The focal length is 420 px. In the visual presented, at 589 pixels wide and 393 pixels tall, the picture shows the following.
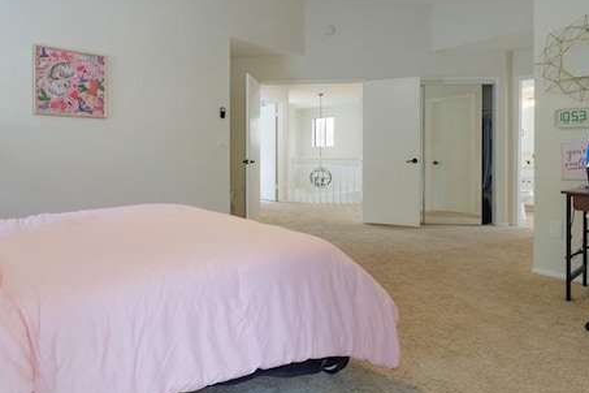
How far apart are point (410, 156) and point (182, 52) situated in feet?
10.2

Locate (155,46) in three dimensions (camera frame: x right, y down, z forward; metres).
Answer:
(-1.22, -1.32, 3.53)

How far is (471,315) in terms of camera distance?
8.23 feet

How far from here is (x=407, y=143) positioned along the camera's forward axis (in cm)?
540

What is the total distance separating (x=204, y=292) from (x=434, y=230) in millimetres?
4476

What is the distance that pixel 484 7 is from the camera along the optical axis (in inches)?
190

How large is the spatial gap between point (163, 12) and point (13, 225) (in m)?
2.49

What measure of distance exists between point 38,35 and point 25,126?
0.67 m

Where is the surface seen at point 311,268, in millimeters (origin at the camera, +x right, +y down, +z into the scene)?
(53, 239, 1431)

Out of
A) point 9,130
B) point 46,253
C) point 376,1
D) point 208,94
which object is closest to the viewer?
point 46,253

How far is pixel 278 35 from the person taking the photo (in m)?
4.71

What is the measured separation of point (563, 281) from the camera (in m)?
3.24

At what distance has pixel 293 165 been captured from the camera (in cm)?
912

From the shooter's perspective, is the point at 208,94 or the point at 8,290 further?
the point at 208,94

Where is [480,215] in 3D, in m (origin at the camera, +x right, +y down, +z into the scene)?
(2.44, 0.23, 5.73)

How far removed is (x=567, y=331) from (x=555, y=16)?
2.31 metres

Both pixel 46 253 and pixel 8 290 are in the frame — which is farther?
pixel 46 253

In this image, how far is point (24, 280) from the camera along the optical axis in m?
1.06

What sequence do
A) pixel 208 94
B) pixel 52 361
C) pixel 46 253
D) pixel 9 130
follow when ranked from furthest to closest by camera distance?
1. pixel 208 94
2. pixel 9 130
3. pixel 46 253
4. pixel 52 361

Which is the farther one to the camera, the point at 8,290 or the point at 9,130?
the point at 9,130

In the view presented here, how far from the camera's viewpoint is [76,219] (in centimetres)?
197

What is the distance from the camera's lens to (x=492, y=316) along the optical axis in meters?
2.50

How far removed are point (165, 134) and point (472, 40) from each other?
146 inches
